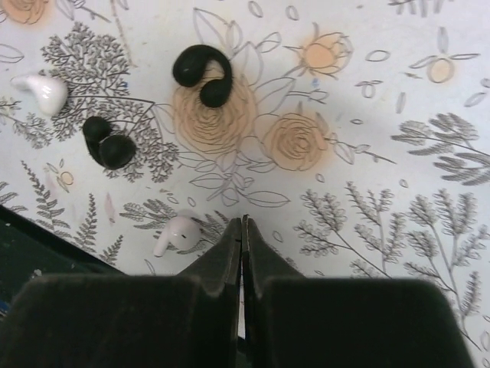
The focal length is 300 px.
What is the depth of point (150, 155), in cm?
15.2
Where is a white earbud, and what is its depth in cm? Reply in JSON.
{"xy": [50, 91], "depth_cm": 14.0}
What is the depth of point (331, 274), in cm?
15.5
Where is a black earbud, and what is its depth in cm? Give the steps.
Location: (112, 151)
Edge pixels: (83, 127), (128, 161)
Size in the image = sqrt((128 - 83)^2 + (161 - 127)^2) = 56 px
Physical size ≈ 2.7 cm
Depth = focal length * physical size / size in the image = 300 * 2.7 / 56 = 14.5 cm
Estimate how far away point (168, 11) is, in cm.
13.2
